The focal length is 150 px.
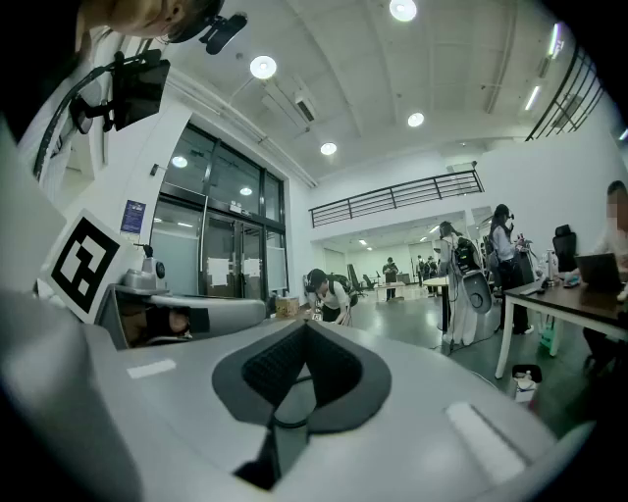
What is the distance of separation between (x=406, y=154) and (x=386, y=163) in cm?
86.3

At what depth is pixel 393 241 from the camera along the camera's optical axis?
5535 millimetres

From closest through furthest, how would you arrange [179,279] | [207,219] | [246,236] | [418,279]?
[179,279] → [207,219] → [246,236] → [418,279]

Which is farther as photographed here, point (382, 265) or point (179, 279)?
point (382, 265)

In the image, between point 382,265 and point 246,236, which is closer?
point 246,236

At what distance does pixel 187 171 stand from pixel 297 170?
356.5cm

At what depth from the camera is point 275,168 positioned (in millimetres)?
4433

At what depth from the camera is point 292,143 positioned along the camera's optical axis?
166.32 inches

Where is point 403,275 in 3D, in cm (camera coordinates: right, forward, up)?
(362.1, 516.7, -117.4)

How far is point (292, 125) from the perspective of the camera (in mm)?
3592

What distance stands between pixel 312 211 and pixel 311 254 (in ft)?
5.803

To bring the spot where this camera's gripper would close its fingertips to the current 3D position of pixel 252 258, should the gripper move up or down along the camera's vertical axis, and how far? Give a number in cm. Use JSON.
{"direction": "down", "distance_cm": 29.7}

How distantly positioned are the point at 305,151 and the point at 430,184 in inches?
171.79

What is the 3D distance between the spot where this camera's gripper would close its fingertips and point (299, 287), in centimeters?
462.4

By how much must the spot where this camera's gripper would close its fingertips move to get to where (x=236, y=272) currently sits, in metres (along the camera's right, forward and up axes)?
(-1.743, 3.148, -0.588)

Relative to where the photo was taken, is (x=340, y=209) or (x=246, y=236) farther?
(x=340, y=209)

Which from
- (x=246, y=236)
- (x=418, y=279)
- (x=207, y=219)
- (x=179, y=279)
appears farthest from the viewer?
(x=418, y=279)

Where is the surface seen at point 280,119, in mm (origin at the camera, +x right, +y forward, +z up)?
(-856, 3327, 3498)

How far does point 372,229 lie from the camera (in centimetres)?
490.7

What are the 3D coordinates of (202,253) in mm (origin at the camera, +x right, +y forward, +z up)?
(-2207, 2620, -173)

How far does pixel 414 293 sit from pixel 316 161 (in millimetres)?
5852

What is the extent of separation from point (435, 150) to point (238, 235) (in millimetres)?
6981

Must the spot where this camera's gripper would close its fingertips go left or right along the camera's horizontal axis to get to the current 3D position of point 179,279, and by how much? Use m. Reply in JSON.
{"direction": "left", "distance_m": 2.442}

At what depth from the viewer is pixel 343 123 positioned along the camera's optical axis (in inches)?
140.61

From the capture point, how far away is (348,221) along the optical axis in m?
5.198

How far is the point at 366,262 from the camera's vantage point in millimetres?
5935

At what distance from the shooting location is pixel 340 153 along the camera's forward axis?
4705mm
